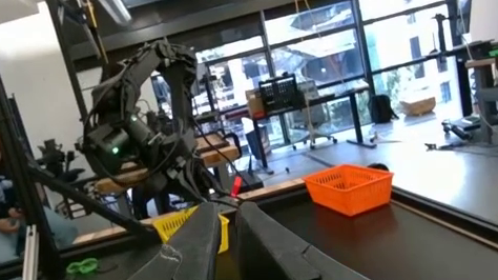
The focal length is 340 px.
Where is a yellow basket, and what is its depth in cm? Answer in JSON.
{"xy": [166, 223], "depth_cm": 76.5}
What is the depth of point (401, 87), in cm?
378.3
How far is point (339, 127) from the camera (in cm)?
397.1
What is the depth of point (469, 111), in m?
3.46
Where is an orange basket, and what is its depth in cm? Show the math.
Position in the image: (332, 191)
Endpoints: (308, 190), (391, 190)
Span in pixels = 391 - 308 = 83 px
Actual span ~ 16.2 cm
Distance from the camera = focal length * actual span / span in pixels = 340 * 16.2 / 83 = 66.4 cm
